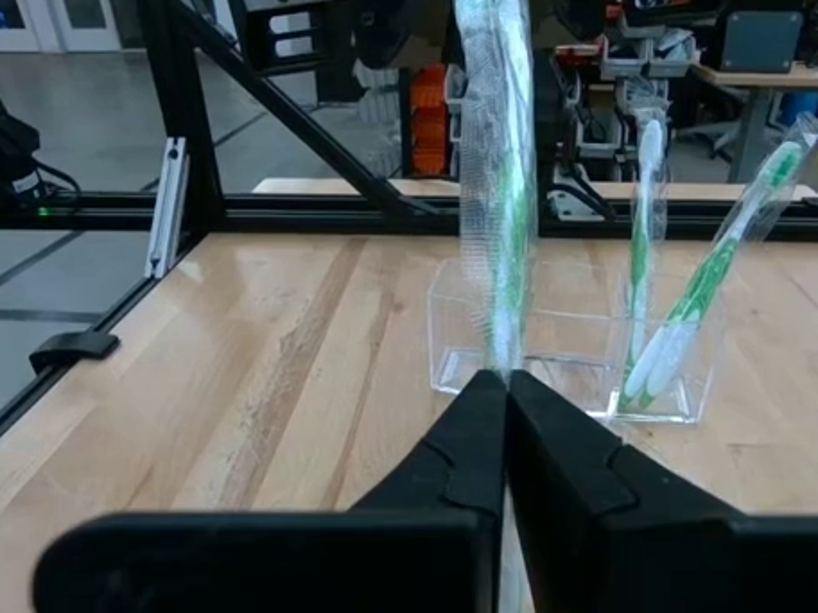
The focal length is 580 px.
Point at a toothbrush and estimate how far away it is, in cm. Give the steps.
Position in the image: (666, 352)
Opposite edges: (637, 398), (792, 142)
Size in the image = √((792 − 637)² + (398 − 142)²) = 299 px
Physical size ≈ 17.7 cm
Distance = focal length × physical size ÷ size in the image = 580 × 17.7 ÷ 299 = 34.3 cm
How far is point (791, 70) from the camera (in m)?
1.951
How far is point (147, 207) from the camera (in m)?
0.662
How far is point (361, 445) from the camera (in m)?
0.358
